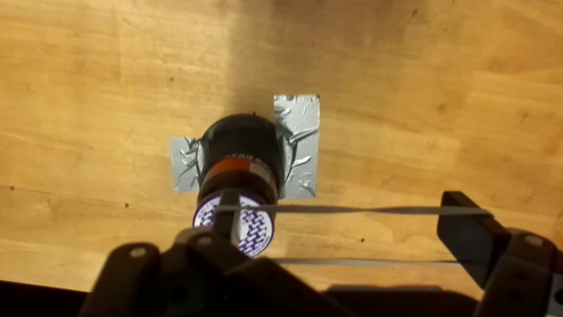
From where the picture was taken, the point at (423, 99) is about 39.4 cm away.
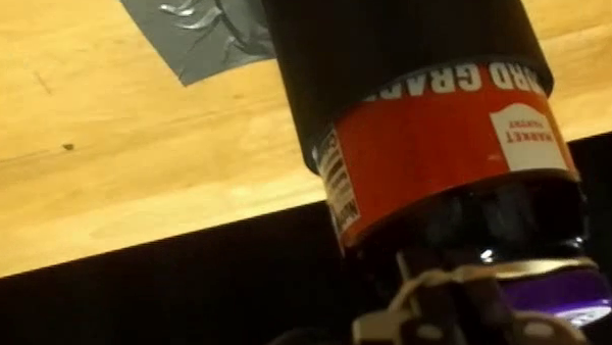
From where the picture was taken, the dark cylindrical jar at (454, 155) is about 19.3 cm away.
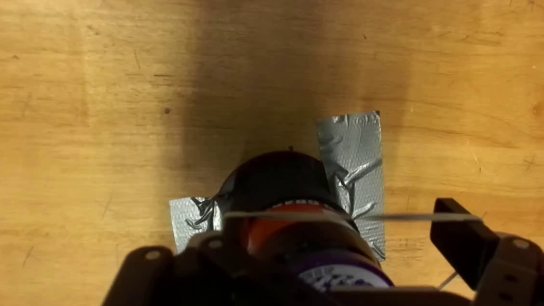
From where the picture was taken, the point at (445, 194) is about 28.2 cm away.
